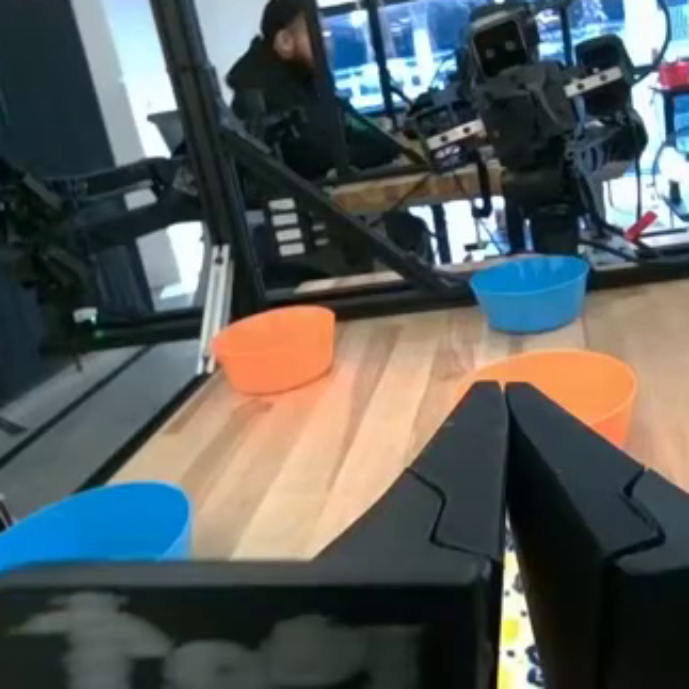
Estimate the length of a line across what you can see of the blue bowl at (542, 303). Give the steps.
True size: about 10.3 cm
Edges: (474, 294), (583, 294)
Size in pixels = 583 - 474 = 109 px
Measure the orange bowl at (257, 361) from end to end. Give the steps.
True size: about 10.2 cm
Edges: (225, 368), (334, 332)
Size in pixels = sqrt((334 - 225)^2 + (368 - 332)^2) = 115 px
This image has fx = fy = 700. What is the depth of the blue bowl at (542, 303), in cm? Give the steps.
Depth = focal length * true size / size in pixels = 700 * 10.3 / 109 = 66.1 cm
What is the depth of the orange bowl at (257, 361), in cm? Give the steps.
Depth = focal length * true size / size in pixels = 700 * 10.2 / 115 = 62.1 cm
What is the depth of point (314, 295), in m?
0.841
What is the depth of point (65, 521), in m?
0.406
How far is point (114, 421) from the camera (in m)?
2.653
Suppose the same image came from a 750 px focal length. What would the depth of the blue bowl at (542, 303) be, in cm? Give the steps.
Depth = focal length * true size / size in pixels = 750 * 10.3 / 109 = 70.9 cm
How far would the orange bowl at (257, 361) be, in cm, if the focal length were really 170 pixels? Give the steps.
Depth = focal length * true size / size in pixels = 170 * 10.2 / 115 = 15.1 cm
